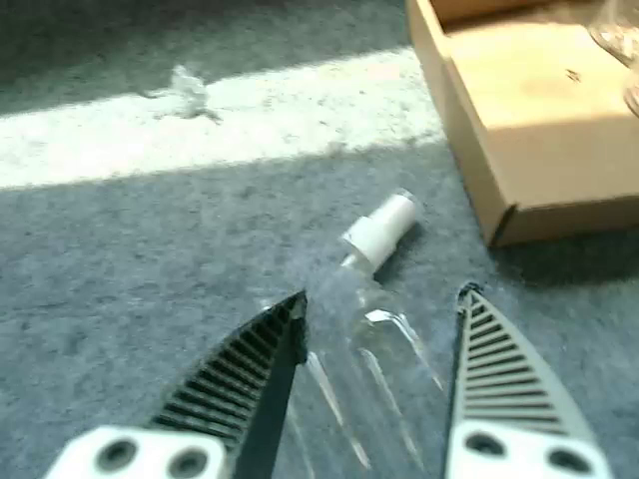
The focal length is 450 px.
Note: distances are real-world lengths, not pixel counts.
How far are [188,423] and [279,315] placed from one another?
0.146ft

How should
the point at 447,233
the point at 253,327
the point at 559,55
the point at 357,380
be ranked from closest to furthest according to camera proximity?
the point at 253,327, the point at 357,380, the point at 447,233, the point at 559,55

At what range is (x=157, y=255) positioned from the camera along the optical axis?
244mm

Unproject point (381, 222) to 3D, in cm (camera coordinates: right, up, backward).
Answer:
(3.1, 0.9, -21.8)

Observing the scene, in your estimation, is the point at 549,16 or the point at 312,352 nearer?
the point at 312,352

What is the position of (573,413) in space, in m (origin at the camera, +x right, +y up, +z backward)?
(0.046, -0.031, -0.081)

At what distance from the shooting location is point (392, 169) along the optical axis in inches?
9.81

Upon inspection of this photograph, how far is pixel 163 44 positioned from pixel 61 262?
15.9cm

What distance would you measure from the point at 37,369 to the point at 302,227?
0.496 ft

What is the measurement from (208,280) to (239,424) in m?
0.156

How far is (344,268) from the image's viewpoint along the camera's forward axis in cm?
22.9

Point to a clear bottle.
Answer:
(365, 343)

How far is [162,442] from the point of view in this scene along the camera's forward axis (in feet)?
0.251

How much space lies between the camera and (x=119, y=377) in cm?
22.0

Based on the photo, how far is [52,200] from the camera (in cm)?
26.6

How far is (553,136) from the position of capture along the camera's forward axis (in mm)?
245

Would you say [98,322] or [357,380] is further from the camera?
[98,322]

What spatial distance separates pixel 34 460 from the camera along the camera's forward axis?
20.9 centimetres
